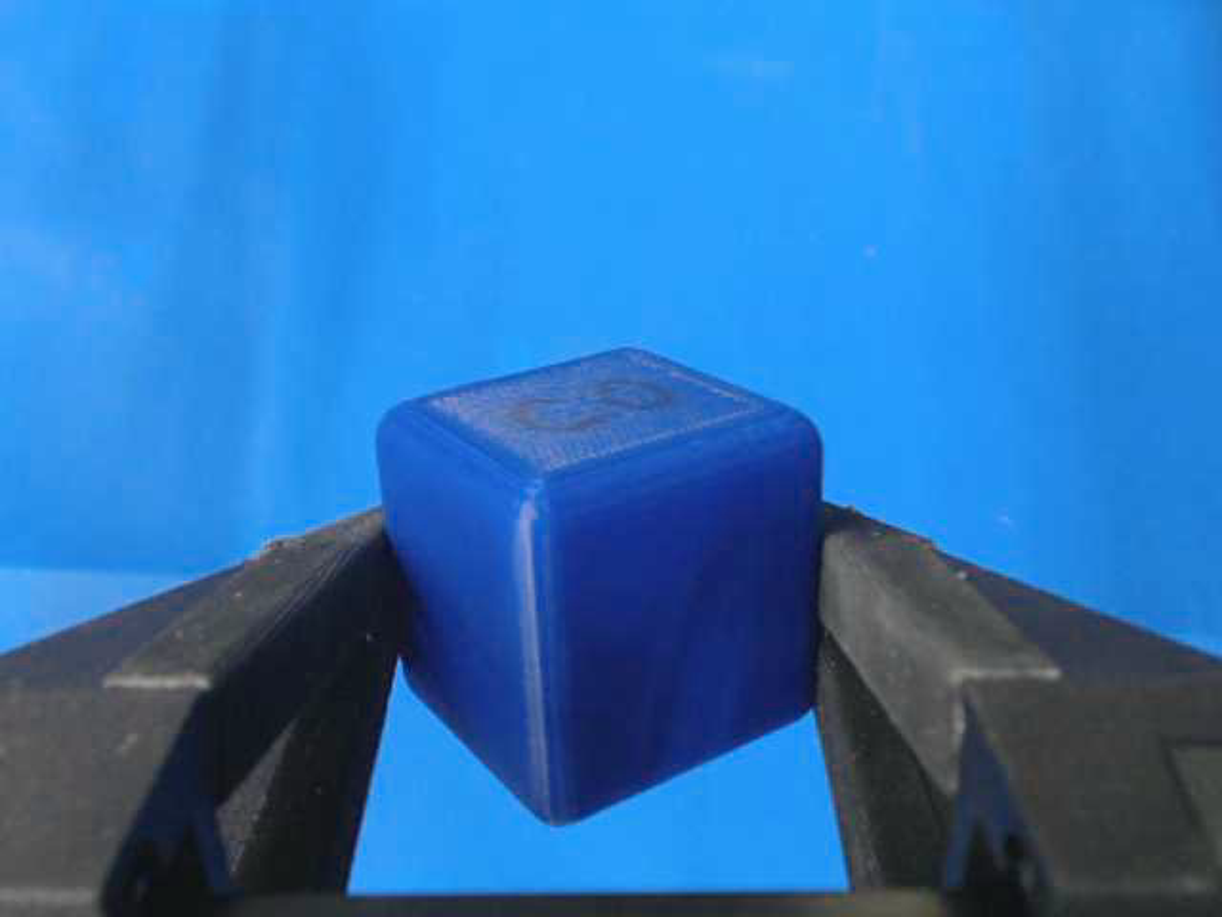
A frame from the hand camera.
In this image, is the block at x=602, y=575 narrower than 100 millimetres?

Yep.

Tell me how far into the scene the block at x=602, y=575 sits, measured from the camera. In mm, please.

About 116 millimetres.

